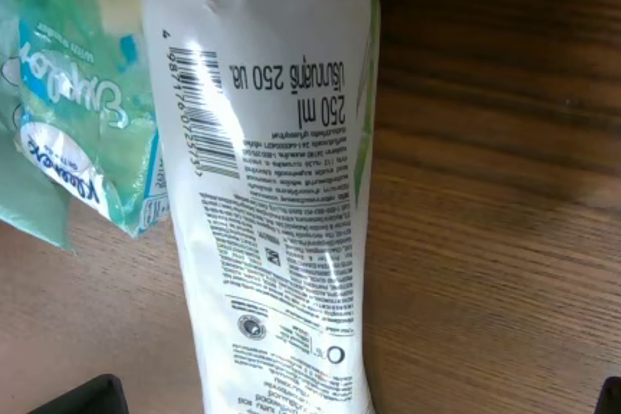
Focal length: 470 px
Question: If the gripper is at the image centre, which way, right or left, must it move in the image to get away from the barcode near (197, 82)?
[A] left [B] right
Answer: B

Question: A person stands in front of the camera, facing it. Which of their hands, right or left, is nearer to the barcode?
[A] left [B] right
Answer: B

